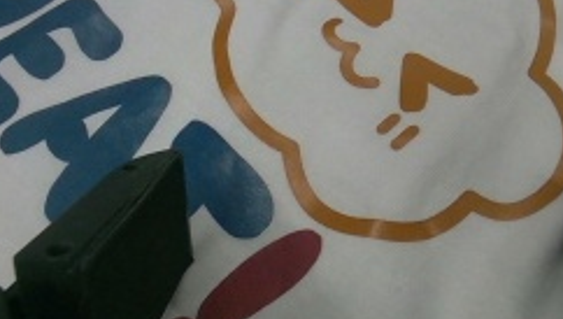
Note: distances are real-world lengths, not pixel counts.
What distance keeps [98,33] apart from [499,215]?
121 millimetres

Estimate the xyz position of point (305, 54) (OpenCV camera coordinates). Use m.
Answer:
(0.007, -0.030, 0.143)

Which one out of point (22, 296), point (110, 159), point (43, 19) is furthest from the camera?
point (43, 19)

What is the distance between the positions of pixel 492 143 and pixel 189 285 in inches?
3.22

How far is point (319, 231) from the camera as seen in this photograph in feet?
0.328

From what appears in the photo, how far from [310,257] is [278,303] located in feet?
0.034

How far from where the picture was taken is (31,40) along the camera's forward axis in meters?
0.155

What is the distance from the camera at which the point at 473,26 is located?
0.141 meters

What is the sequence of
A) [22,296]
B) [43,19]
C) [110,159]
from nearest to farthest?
[22,296]
[110,159]
[43,19]

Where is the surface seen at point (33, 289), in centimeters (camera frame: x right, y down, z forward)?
(-2.9, 1.6, 6.5)

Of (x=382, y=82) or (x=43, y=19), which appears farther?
(x=43, y=19)

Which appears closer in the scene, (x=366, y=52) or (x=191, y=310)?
(x=191, y=310)

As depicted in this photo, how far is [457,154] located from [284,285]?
59 millimetres

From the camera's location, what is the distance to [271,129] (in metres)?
0.134

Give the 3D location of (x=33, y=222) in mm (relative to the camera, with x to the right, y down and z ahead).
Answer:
(-54, 14, 119)

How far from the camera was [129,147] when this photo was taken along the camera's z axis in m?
0.134

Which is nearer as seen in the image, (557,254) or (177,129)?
(557,254)

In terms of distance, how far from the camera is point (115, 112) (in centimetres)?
14.3

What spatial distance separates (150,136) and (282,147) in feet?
0.118

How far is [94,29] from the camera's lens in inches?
6.08

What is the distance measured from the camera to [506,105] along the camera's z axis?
0.130 metres

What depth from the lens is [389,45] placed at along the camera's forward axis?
0.142 m
